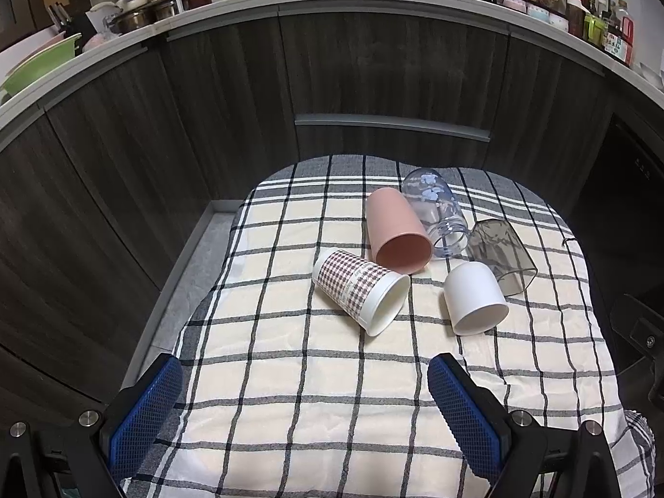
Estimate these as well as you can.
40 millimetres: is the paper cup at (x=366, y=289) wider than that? Yes.
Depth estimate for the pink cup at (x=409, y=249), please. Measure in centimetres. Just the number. 36.9
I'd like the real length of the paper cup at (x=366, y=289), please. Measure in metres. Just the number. 0.110
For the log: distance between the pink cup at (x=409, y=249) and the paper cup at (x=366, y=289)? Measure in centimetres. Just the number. 11.7
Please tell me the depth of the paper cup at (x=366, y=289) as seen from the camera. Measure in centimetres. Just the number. 29.0
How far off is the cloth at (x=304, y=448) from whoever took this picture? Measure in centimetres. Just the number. 25.5
